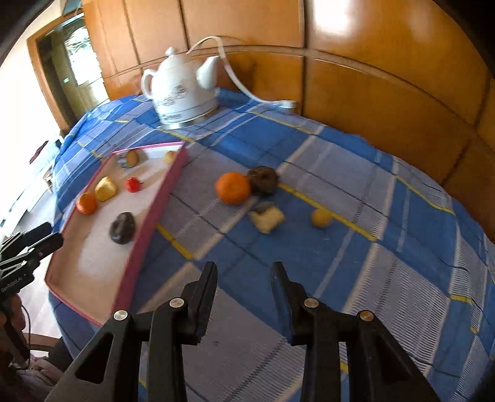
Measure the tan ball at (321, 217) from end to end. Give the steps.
True span: about 2.3 cm
Edges: (317, 227), (325, 209)
Span in the image = sqrt((325 - 317)^2 + (227 - 209)^2) = 20 px
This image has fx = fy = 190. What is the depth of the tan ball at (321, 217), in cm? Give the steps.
Distance from the camera = focal length * true span / span in the image = 190 * 2.3 / 20 = 21.8 cm
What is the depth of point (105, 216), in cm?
25.7
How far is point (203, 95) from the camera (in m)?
0.352
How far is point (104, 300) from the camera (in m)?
0.178
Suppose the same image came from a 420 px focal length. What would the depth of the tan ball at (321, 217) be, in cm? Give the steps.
Distance from the camera = focal length * true span / span in the image = 420 * 2.3 / 20 = 48.3 cm
